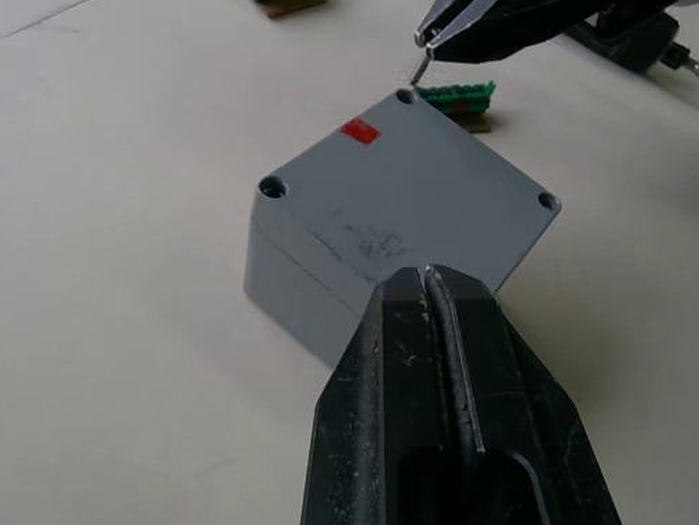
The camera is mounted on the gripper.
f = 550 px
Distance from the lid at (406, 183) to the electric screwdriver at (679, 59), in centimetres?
About 28.2 cm.
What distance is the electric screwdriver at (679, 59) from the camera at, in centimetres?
It's 33.7 cm away.
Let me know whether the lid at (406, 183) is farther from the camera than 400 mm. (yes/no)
no
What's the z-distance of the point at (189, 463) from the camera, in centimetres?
Around 15.9 cm.
